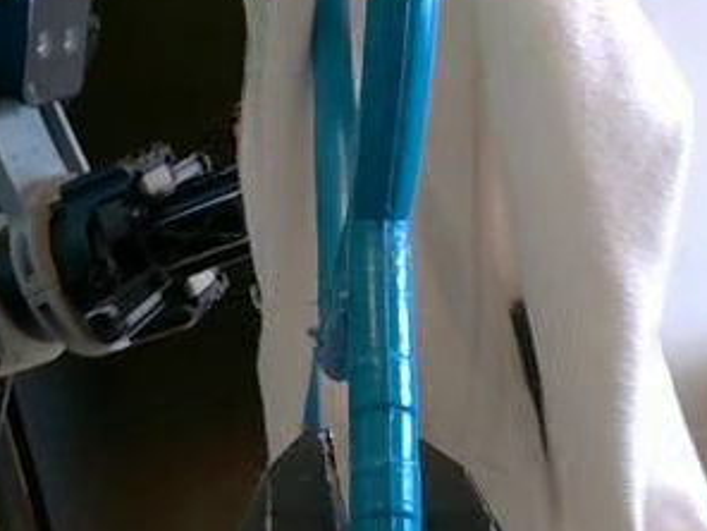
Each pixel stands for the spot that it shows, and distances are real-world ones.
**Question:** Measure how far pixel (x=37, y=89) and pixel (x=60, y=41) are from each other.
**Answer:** 20 mm

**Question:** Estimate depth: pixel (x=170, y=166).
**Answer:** 333 mm

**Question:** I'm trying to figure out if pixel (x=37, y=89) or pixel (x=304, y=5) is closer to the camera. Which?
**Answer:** Pixel (x=304, y=5)

